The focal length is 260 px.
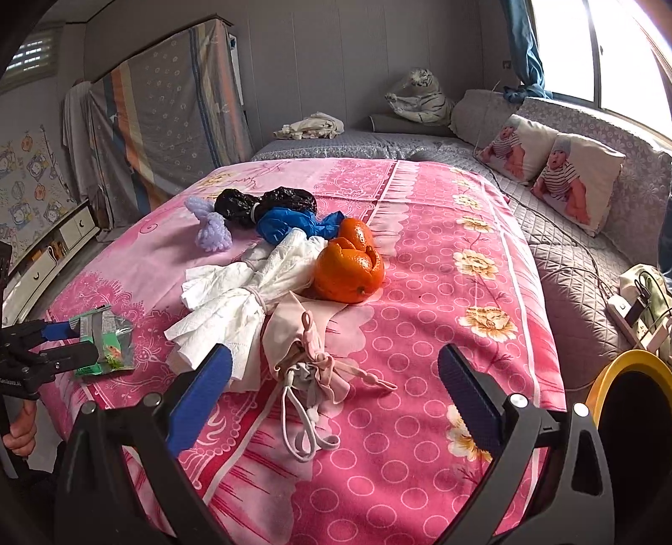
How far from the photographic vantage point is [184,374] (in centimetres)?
8.0

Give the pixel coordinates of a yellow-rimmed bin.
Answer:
(631, 399)

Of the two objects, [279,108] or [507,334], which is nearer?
[507,334]

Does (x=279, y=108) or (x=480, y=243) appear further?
(x=279, y=108)

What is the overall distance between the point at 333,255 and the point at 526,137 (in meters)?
1.296

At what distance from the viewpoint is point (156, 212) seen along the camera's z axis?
1.525ft

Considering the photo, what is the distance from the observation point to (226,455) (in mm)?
118

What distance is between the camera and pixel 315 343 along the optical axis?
161 millimetres

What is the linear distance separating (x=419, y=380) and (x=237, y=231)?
31.2 cm

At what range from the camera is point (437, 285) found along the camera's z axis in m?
0.227

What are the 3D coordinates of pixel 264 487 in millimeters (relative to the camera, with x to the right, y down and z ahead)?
(-39, 119, 102)

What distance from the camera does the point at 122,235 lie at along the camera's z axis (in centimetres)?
41.3

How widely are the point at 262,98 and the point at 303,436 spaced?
2523mm

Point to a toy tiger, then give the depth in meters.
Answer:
[420,97], 1.716 meters

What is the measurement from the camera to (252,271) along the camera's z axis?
9.36 inches

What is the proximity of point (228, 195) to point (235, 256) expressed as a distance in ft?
0.319

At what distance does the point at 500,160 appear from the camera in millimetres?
994

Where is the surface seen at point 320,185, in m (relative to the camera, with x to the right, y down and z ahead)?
(-0.028, -0.164, 0.468)

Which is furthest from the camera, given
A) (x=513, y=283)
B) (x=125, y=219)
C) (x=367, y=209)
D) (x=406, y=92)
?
(x=125, y=219)
